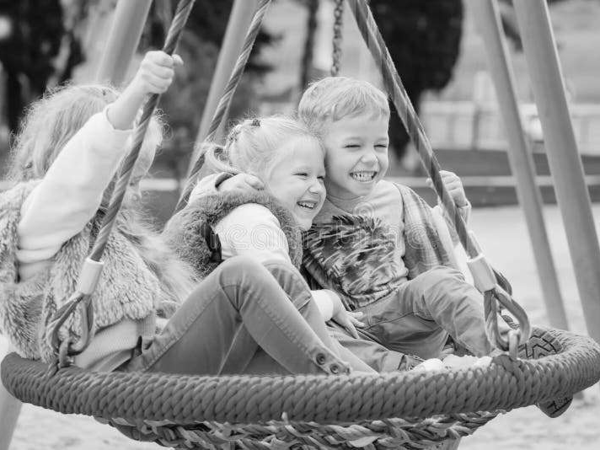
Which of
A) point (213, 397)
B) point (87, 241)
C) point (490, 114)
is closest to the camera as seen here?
point (213, 397)

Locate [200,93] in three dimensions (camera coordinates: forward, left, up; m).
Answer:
(9.67, 0.94, 1.25)

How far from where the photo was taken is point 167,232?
2148 millimetres

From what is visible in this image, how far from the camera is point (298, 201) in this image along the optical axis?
2.19 metres

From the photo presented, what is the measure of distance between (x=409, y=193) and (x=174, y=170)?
744cm

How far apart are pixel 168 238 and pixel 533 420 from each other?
2184 mm

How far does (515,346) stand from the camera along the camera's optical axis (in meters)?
1.61

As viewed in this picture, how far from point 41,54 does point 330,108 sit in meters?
11.6

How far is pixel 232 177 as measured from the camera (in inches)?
86.7

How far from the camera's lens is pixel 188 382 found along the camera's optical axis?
1579 millimetres

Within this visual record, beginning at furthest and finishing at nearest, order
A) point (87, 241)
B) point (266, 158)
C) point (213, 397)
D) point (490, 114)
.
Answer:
point (490, 114), point (266, 158), point (87, 241), point (213, 397)

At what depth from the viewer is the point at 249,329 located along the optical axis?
5.80 feet

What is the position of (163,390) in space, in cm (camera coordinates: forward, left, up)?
(157, 21, -26)

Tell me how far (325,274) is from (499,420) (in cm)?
177

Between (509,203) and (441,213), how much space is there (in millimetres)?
10352

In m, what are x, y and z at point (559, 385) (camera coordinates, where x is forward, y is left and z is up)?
(1.66, -0.43, -0.26)

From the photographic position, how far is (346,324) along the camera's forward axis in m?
2.18

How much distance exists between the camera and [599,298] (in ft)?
8.26

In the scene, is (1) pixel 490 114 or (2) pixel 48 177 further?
(1) pixel 490 114

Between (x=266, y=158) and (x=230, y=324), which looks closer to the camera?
(x=230, y=324)

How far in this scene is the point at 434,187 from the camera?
170 cm

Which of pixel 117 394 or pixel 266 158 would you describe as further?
pixel 266 158

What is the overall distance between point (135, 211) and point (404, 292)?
1.99 ft
